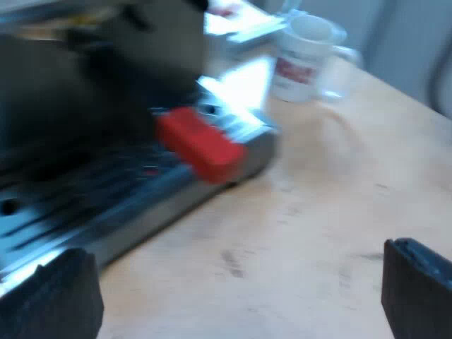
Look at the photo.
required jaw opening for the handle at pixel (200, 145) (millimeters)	25
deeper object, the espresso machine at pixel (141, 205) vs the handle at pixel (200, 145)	espresso machine
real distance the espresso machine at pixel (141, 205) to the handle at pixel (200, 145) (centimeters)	16.5
